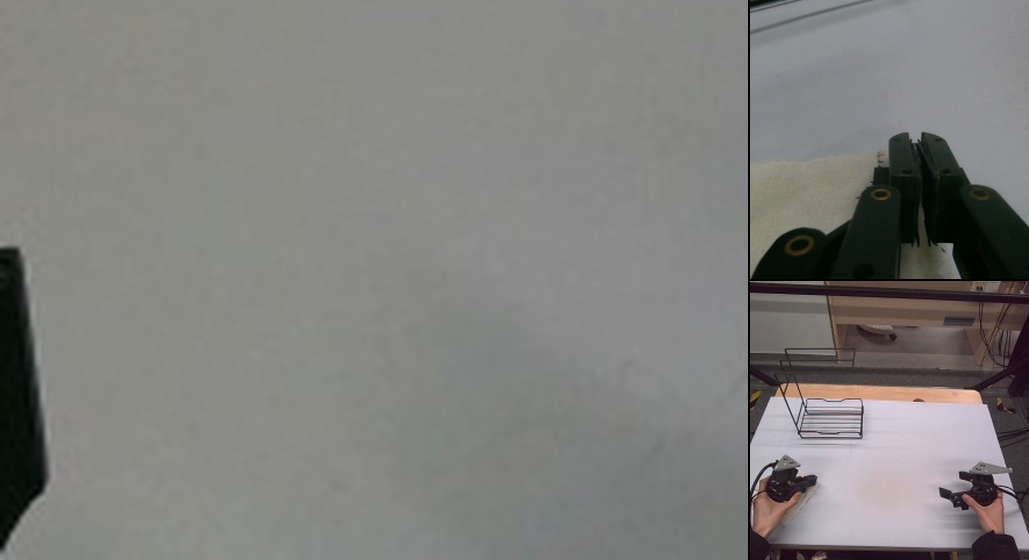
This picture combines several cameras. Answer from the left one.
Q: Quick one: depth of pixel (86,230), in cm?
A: 18.9 cm or so.
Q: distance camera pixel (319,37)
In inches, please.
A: It's roughly 7.8 in from the lens.
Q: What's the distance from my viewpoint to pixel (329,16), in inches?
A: 7.9 in from the camera.
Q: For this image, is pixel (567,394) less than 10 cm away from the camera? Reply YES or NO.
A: NO
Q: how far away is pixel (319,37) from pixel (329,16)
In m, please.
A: ~0.005 m
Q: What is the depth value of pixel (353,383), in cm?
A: That's 15.5 cm.
